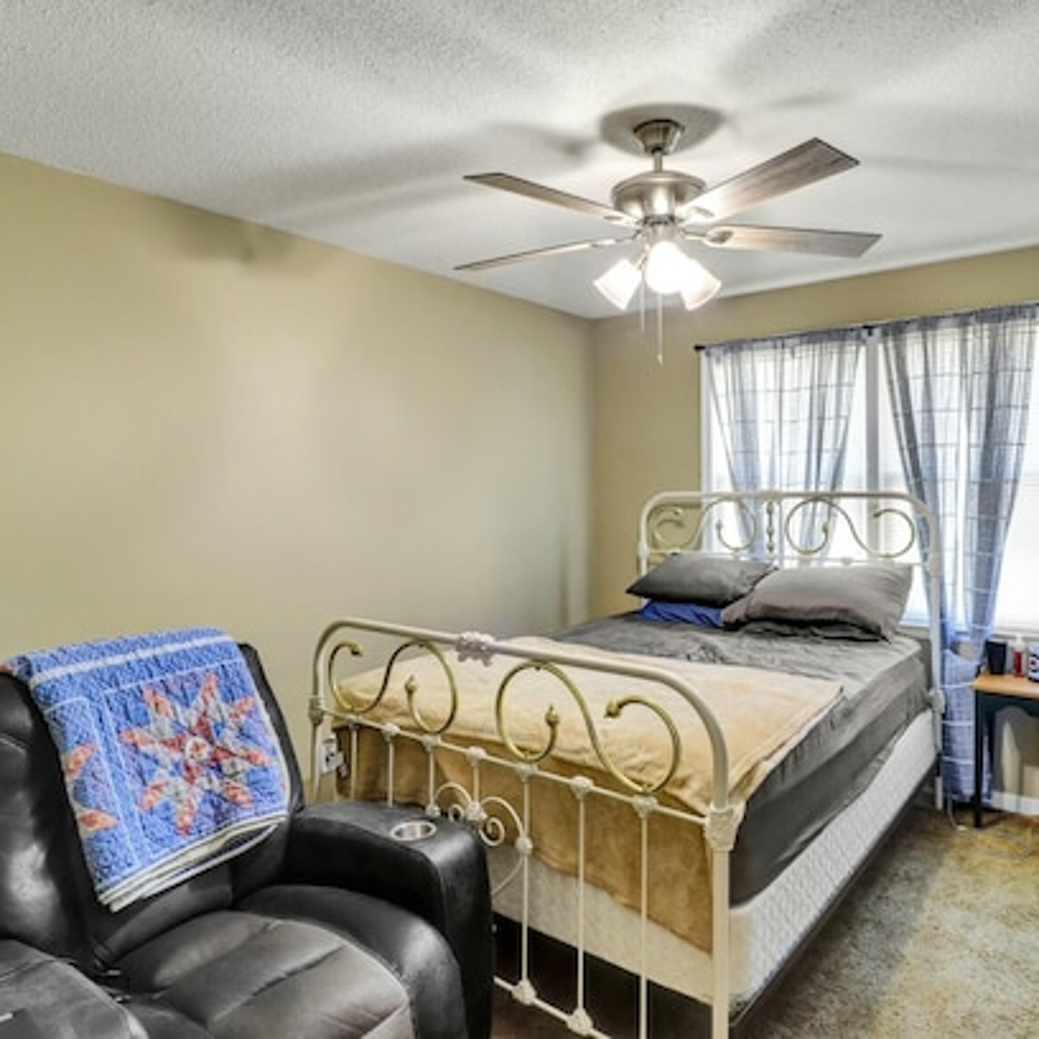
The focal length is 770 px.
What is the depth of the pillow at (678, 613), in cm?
361.5
